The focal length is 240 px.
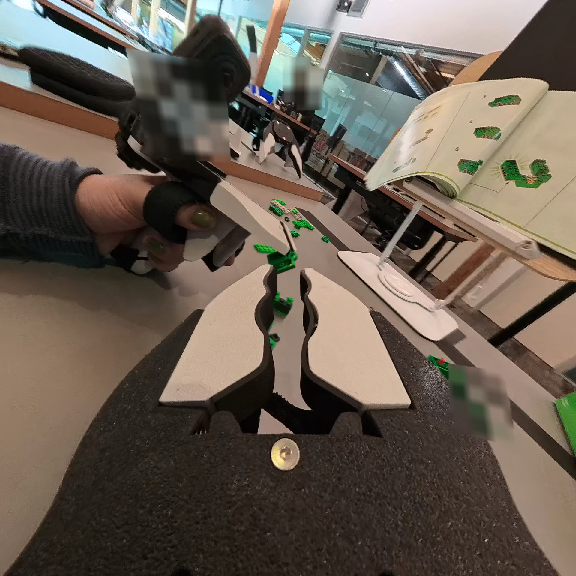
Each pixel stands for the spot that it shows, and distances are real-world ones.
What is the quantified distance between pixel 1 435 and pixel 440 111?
0.581m

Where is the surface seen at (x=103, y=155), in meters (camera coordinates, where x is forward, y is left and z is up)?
(0.352, 0.269, 0.193)

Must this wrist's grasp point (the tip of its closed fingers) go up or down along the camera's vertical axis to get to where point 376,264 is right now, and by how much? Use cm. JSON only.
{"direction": "up", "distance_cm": 4.1}

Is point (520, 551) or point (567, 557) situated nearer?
point (520, 551)

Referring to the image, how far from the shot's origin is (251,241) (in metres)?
0.352

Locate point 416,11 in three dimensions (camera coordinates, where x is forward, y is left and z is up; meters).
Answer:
(3.537, -1.881, 4.050)

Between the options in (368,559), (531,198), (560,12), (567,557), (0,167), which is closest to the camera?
(368,559)

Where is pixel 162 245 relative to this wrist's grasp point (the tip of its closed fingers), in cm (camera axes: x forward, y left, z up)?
(4.0, 9.6, 2.2)

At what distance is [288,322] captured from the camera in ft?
0.826

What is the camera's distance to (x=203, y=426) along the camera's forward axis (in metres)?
0.061

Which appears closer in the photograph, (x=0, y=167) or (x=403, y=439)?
(x=403, y=439)

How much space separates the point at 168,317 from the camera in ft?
0.631

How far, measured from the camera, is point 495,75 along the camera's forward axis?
1.204ft

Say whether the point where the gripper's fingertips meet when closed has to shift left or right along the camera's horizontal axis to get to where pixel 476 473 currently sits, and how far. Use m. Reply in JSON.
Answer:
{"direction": "right", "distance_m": 0.039}

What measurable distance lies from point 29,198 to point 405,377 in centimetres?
23.0

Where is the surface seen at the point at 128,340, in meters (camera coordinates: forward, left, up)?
(0.165, 0.109, -0.036)

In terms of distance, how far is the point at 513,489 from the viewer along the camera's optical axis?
21.2cm

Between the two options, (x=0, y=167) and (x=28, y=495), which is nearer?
(x=28, y=495)

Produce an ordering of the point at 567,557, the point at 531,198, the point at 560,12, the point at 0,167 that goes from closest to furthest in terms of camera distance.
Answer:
the point at 0,167 < the point at 567,557 < the point at 531,198 < the point at 560,12

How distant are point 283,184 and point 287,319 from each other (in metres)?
0.502

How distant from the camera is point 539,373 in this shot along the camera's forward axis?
93.49 inches

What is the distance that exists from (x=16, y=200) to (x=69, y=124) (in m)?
0.342

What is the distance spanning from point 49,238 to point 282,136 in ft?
2.170

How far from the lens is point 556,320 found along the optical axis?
2650 mm

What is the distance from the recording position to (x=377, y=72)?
13.596 feet

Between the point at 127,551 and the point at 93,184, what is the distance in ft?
0.641

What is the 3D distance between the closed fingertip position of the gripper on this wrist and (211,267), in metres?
0.092
